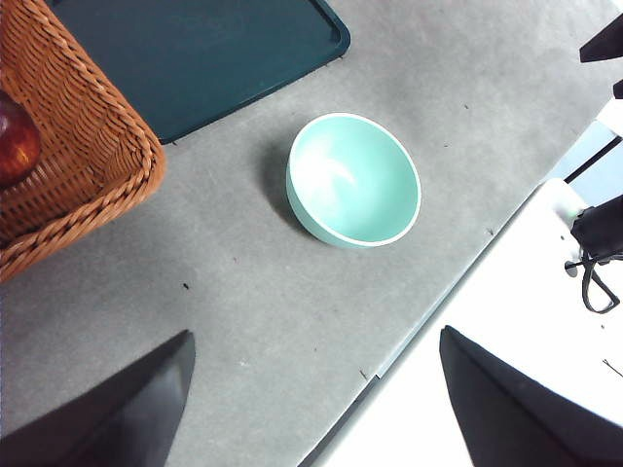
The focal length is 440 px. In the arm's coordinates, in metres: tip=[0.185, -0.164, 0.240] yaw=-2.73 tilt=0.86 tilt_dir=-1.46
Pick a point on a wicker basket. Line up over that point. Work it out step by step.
Wicker basket: at (100, 165)
Spot straight below the gripper: (217, 407)
Offset right in the picture ≈ -0.102 m
Offset up in the picture ≈ 0.158 m
Picture right, in the arm's axes = (cos(yaw), sin(yaw)) = (cos(-2.73), sin(-2.73)) = (-0.916, -0.400)
Picture up, in the arm's axes = (-sin(yaw), cos(yaw)) = (0.400, -0.916)
Move = offset right · picture right + offset up · picture up = -0.102 · (-0.916, -0.400) + 0.158 · (0.400, -0.916) = (0.157, -0.104) m
Target = tip + move = (0.185, -0.164) + (0.157, -0.104) = (0.342, -0.268) m
Length of the move = √(0.157² + (-0.104)²) = 0.188 m
Lined up to begin with (within 0.02 m)? 0.188 ≥ 0.02, so no
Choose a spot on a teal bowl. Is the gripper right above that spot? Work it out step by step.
Teal bowl: at (353, 190)
Spot straight below the gripper: (217, 407)
Offset right in the picture ≈ 0.110 m
Offset up in the picture ≈ 0.196 m
Picture right, in the arm's axes = (cos(yaw), sin(yaw)) = (cos(-2.73), sin(-2.73)) = (-0.916, -0.400)
Picture up, in the arm's axes = (-sin(yaw), cos(yaw)) = (0.400, -0.916)
Move = offset right · picture right + offset up · picture up = 0.110 · (-0.916, -0.400) + 0.196 · (0.400, -0.916) = (-0.022, -0.224) m
Target = tip + move = (0.185, -0.164) + (-0.022, -0.224) = (0.163, -0.388) m
Length of the move = √((-0.022)² + (-0.224)²) = 0.225 m
Lined up (within 0.02 m)? 0.225 ≥ 0.02, so no
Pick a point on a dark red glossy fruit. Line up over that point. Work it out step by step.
Dark red glossy fruit: at (20, 143)
Spot straight below the gripper: (217, 407)
Offset right in the picture ≈ -0.141 m
Offset up in the picture ≈ 0.141 m
Picture right, in the arm's axes = (cos(yaw), sin(yaw)) = (cos(-2.73), sin(-2.73)) = (-0.916, -0.400)
Picture up, in the arm's axes = (-sin(yaw), cos(yaw)) = (0.400, -0.916)
Move = offset right · picture right + offset up · picture up = -0.141 · (-0.916, -0.400) + 0.141 · (0.400, -0.916) = (0.186, -0.073) m
Target = tip + move = (0.185, -0.164) + (0.186, -0.073) = (0.371, -0.237) m
Length of the move = √(0.186² + (-0.073)²) = 0.200 m
Lined up to begin with (within 0.02 m)? 0.200 ≥ 0.02, so no
